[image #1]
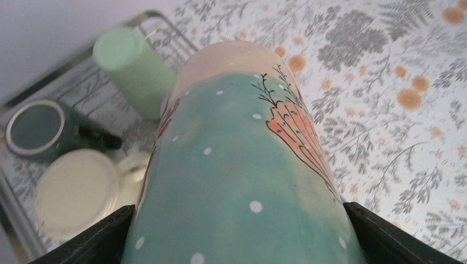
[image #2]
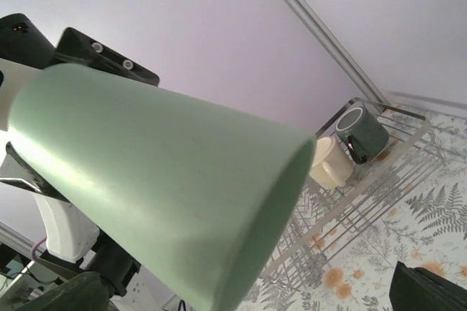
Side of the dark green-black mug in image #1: left.
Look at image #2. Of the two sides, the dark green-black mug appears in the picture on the right.
